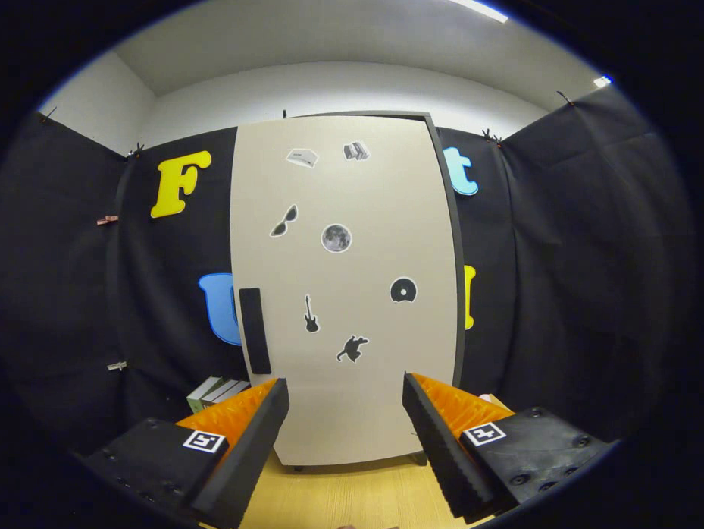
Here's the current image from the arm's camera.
<question>dist point column 232, row 332 to the handle at column 255, row 330? (Unit: cm) Leave out the unit.</question>
<answer>55.8</answer>
<question>For this image, determine the depth of the handle at column 255, row 330. (Unit: cm) Leave out the unit.</question>
<answer>30.9</answer>
<question>What's the distance to the disc at column 403, row 290 from the camera position? (Unit: cm) Leave out the unit.</question>
<answer>33.9</answer>
<question>From where this photo was taken, how far away is the shut cabinet door at column 343, row 296? (Unit: cm) Leave out the unit.</question>
<answer>33.4</answer>
<question>Between the square black-and-white marker tag at column 204, row 441 and the guitar at column 310, row 318, which is at greater depth?</question>
<answer>guitar</answer>
